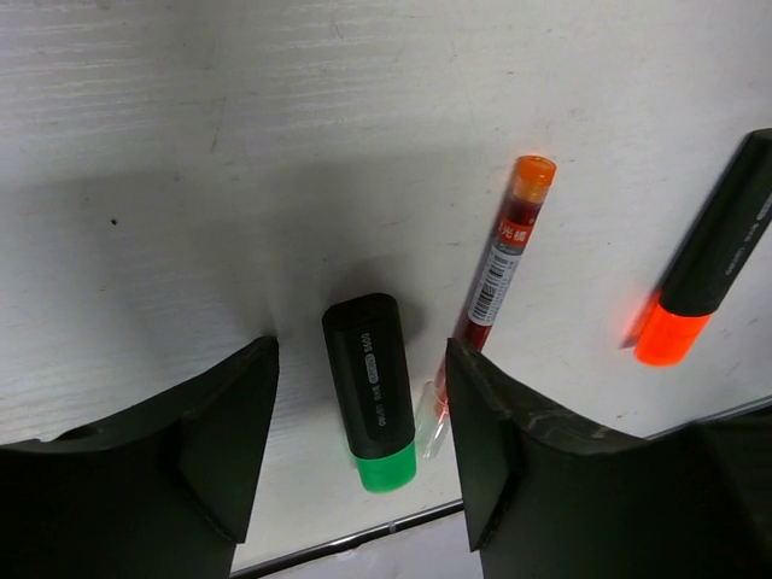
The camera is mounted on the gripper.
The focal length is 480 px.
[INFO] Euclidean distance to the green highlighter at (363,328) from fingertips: 0.9 centimeters
